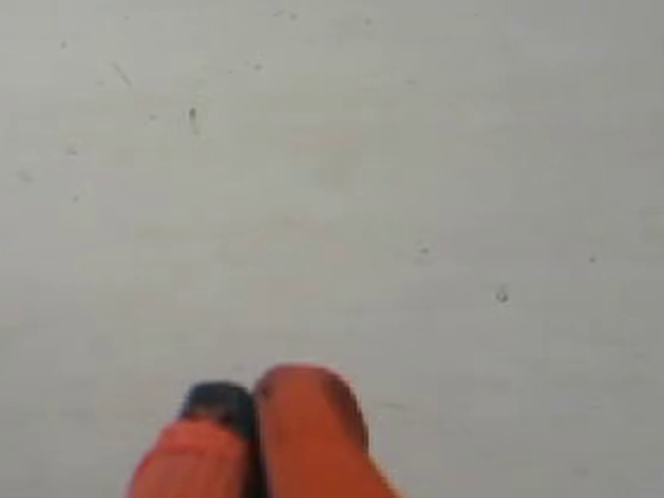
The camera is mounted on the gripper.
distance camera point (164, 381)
Roughly 38.5 cm.
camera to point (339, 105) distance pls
Somewhere near 51.5 cm.
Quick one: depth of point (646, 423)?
The camera is 36.3 cm from point (646, 423).
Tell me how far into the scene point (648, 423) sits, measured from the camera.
About 36.3 cm from the camera.
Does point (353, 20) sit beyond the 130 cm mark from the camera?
No
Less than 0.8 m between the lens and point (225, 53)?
Yes
